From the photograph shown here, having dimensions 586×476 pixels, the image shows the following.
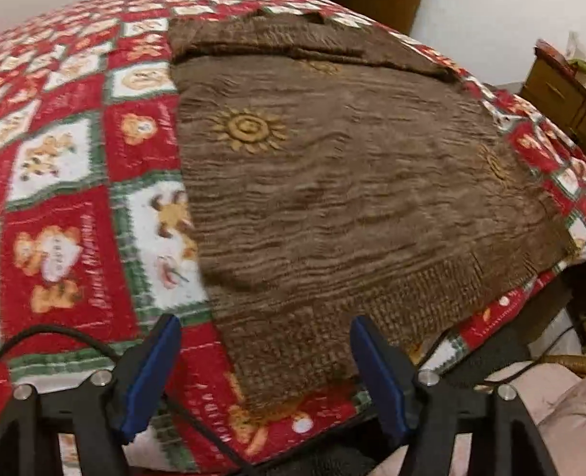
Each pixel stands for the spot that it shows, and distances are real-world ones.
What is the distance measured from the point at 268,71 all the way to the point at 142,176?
17.9 centimetres

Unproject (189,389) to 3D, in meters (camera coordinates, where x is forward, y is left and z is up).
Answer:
(0.119, 0.047, -0.071)

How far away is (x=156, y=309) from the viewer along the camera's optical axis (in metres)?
0.131

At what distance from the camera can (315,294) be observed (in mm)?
154

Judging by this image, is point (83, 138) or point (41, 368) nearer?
point (41, 368)

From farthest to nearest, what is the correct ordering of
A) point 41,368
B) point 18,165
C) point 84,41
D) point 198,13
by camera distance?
point 198,13
point 84,41
point 18,165
point 41,368

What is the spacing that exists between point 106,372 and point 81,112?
23.3 centimetres

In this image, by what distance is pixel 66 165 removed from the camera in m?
0.155

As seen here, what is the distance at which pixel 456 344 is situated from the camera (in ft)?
0.580

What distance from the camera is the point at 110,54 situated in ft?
0.891

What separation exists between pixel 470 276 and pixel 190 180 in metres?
0.205

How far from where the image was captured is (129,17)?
384 millimetres

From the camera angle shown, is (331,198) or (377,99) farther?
(377,99)

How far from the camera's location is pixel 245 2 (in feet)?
1.679

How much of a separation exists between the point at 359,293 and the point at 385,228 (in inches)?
1.95

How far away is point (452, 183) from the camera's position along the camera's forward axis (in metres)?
0.225

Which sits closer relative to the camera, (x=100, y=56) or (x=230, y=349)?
(x=230, y=349)

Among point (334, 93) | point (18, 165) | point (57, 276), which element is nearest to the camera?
point (57, 276)

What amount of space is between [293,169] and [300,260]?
64 millimetres

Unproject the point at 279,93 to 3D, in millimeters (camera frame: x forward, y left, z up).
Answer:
(237, 10, 127)

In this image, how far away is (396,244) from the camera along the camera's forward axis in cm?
18.1

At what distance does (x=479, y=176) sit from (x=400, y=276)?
165 millimetres

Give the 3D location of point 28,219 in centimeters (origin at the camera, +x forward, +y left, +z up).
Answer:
(12.8, 16.4, 1.3)
